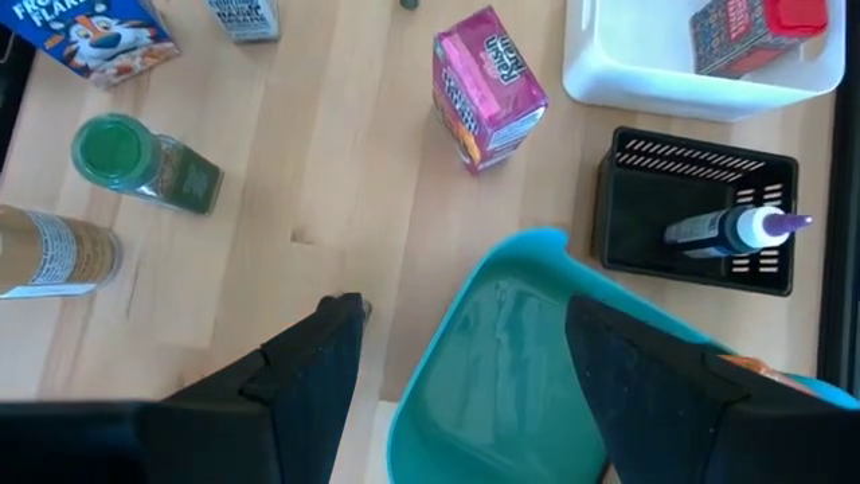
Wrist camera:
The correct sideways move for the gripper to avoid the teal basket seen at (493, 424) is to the left.
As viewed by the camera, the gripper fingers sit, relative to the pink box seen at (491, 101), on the left.
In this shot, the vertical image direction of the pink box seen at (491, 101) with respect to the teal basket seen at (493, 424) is up.
